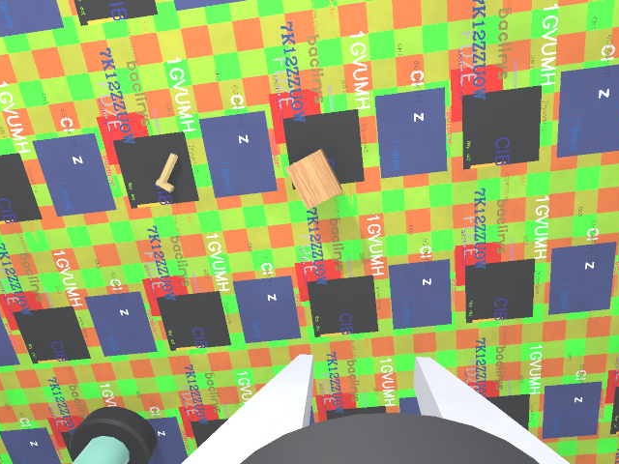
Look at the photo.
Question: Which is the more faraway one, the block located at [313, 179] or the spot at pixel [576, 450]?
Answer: spot at pixel [576, 450]

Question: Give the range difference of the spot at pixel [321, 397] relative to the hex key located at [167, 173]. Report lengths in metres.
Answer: 0.057

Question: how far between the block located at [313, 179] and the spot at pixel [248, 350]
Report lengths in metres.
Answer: 0.203

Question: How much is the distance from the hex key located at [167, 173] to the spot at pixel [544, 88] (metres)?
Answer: 0.339

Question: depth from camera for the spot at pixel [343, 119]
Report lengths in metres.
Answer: 0.294

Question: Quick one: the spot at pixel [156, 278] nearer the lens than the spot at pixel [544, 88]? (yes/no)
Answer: No

